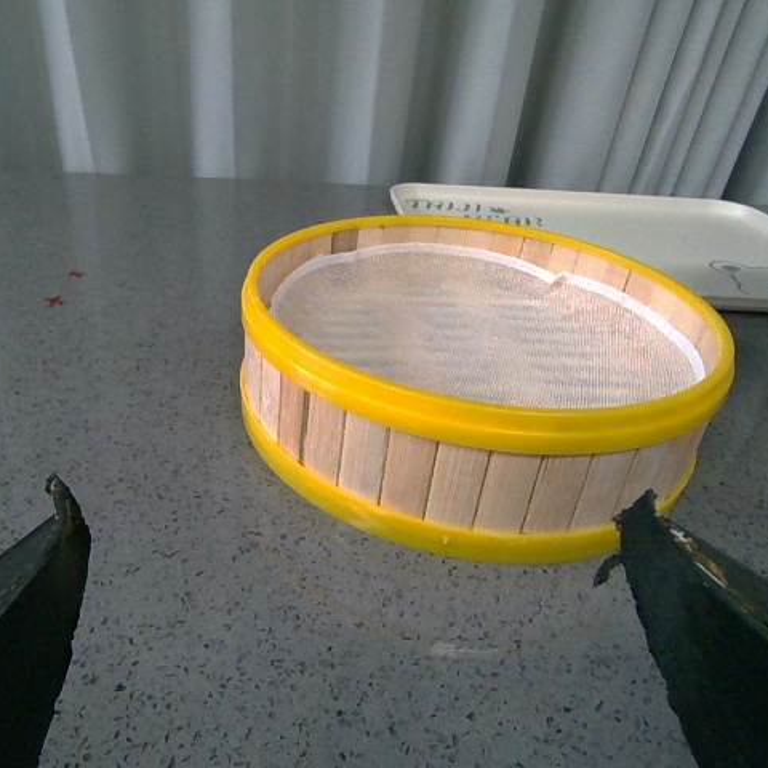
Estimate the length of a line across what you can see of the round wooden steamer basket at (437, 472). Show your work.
Actual size ≈ 18.2 cm
Opposite edges: (243, 360), (708, 419)
Size in the image = √((708 − 243)² + (419 − 360)²) = 469 px
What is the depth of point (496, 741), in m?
0.180
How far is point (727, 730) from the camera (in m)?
0.079
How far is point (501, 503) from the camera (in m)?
0.224
